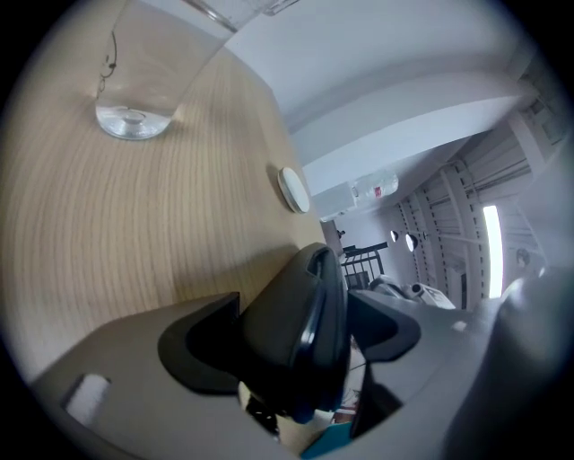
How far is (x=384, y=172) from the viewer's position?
100.2 cm

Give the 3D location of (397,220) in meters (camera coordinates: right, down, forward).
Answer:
(3.437, -0.280, 3.566)

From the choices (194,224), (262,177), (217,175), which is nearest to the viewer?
(194,224)

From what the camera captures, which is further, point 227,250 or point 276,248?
point 276,248

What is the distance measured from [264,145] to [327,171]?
2.368ft

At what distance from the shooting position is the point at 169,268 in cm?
6.8

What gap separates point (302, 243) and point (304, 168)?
2.099 feet

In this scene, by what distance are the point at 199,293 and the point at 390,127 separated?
2.903 feet

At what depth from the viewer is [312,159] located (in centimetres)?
69.6

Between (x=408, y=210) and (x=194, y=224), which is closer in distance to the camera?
(x=194, y=224)

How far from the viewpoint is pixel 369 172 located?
926 mm

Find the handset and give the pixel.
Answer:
(301, 314)

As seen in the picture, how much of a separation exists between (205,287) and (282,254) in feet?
0.339

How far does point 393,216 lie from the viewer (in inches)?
142.83

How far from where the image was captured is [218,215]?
0.362ft

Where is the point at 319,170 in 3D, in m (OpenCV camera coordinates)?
(0.202, -0.371, 0.800)

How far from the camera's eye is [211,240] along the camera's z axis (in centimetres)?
9.9

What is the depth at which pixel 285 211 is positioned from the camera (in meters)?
0.214
